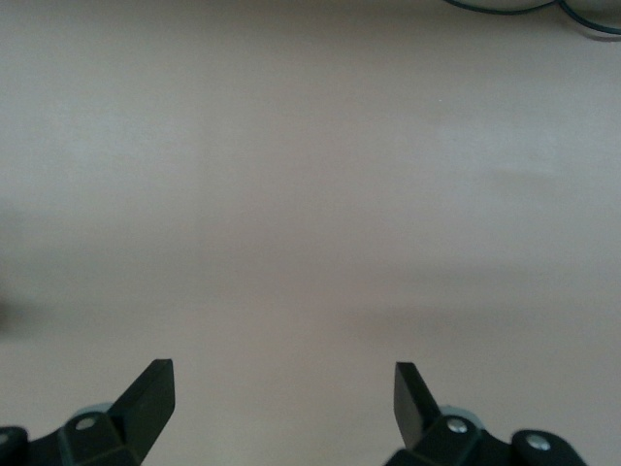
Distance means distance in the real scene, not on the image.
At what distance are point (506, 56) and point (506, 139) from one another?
0.397 ft

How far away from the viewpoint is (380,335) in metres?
0.595

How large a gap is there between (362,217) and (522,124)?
0.284 meters

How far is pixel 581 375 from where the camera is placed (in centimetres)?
62.8

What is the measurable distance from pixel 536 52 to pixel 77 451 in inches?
27.24

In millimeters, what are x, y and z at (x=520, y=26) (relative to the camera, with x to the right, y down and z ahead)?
(308, -309, 552)

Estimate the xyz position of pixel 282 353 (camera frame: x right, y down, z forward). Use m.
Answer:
(-0.047, 0.187, 0.587)

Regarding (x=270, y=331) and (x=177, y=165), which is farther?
(x=270, y=331)

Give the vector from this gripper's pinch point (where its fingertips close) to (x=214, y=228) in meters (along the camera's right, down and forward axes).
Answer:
(-0.134, -0.069, 0.393)

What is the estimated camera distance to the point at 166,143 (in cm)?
53.8

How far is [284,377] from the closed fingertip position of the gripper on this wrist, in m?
0.461

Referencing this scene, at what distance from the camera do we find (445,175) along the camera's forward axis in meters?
0.571

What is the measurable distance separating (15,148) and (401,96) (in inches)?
21.94

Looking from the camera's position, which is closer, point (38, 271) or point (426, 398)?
point (426, 398)

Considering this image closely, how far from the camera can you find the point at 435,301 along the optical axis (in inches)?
23.40

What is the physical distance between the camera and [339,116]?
55.0 cm

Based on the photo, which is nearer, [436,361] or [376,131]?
[376,131]

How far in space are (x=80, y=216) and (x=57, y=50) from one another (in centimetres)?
22.9

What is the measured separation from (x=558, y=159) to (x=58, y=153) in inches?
29.39

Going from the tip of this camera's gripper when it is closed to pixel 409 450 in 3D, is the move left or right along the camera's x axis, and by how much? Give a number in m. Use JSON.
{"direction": "right", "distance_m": 0.034}

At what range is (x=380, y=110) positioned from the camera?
0.553 m

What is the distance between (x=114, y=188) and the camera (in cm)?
54.1

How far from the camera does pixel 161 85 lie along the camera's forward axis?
0.528m

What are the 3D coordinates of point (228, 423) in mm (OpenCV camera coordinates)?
(-135, 302, 596)

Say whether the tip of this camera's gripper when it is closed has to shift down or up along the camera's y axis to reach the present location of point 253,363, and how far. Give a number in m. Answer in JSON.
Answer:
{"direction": "down", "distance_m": 0.142}
